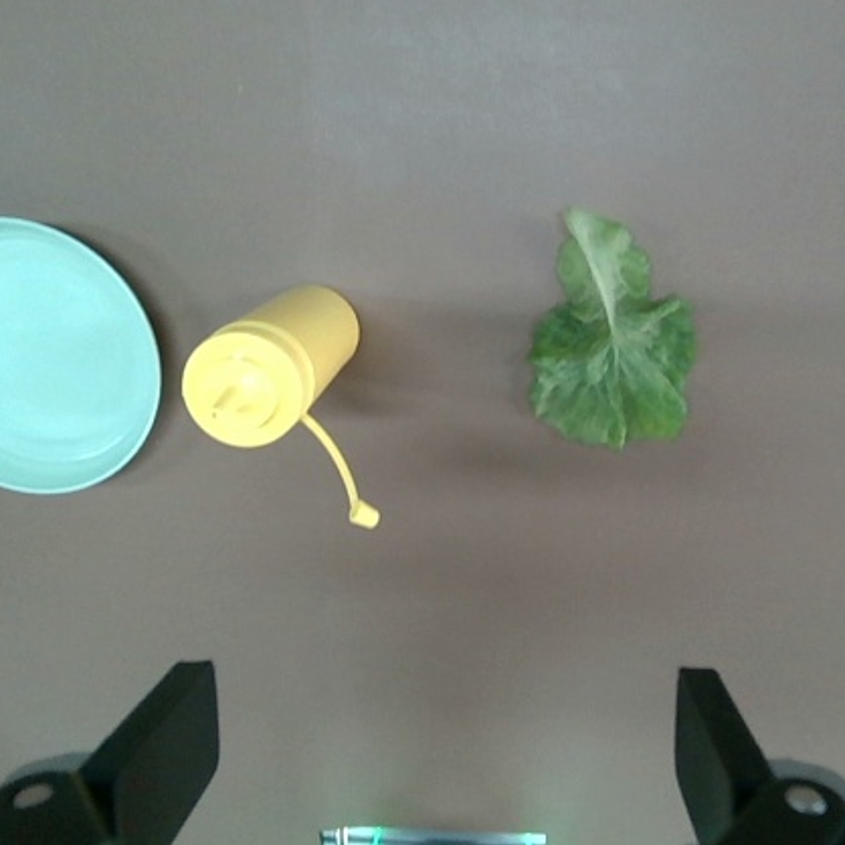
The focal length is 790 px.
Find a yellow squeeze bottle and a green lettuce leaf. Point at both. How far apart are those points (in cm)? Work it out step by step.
Yellow squeeze bottle: pixel (271, 366), depth ≈ 39.4 cm
Green lettuce leaf: pixel (609, 340), depth ≈ 53.2 cm
Offset in the image plane ≈ 19.0 cm
Depth offset = 53.2 - 39.4 = 13.8 cm
Distance = √(offset in the image plane² + depth offset²) = √(19.0² + 13.8²) = 23.5 cm
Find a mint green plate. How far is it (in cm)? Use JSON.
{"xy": [17, 352], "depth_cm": 56.3}
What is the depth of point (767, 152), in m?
0.513
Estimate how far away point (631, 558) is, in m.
0.601
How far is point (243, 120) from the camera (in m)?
0.519
